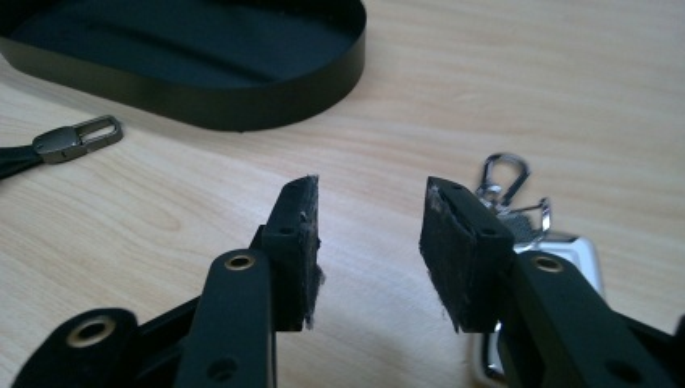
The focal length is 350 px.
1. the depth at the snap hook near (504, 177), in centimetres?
17.8
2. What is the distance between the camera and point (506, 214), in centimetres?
14.2
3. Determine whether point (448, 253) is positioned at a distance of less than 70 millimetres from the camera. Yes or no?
No
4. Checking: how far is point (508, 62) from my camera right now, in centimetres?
24.5
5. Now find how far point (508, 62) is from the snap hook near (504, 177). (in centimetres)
11.3
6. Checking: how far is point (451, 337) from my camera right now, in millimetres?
130
